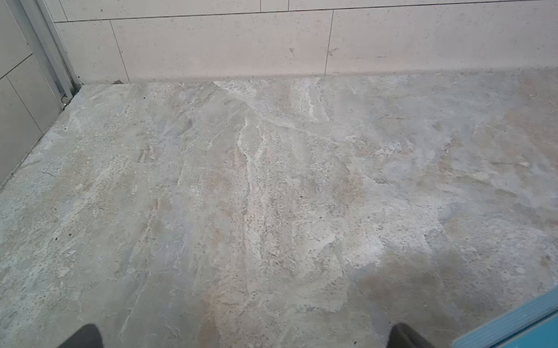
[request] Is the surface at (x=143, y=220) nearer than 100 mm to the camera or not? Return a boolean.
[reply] false
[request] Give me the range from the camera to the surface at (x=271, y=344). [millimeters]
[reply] 192 mm
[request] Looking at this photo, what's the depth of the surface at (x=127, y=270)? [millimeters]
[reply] 221 mm
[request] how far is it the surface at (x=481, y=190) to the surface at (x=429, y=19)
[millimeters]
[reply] 253 mm
